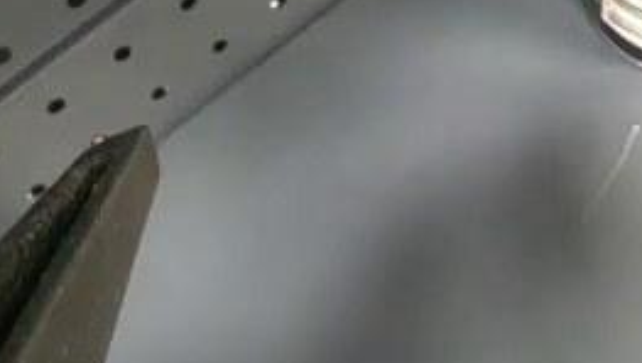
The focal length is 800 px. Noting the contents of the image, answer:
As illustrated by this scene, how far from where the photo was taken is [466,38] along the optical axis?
263 millimetres

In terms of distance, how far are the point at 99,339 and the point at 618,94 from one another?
0.187 meters

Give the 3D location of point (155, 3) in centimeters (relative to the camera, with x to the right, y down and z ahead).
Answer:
(-4.6, -5.0, 23.8)

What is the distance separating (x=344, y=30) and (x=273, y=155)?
5.0cm

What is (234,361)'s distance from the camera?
0.239 m

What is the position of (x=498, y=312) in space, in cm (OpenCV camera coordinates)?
(5.0, 3.7, 22.4)

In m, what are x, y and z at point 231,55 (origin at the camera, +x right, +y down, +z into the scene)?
(-0.028, -0.041, 0.269)

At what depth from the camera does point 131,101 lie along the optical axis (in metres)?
0.258

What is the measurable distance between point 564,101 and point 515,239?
0.047 meters

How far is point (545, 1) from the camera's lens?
26.2cm

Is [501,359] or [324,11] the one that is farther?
[324,11]

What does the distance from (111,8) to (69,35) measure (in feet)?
0.044

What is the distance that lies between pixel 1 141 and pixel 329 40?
10.7 centimetres

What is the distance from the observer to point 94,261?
103 mm

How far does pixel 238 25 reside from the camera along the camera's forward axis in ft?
0.861

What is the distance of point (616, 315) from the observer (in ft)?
0.707

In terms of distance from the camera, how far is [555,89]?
248 mm

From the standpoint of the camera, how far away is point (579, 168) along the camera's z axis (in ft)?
0.773

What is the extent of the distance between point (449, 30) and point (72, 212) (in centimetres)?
18.4
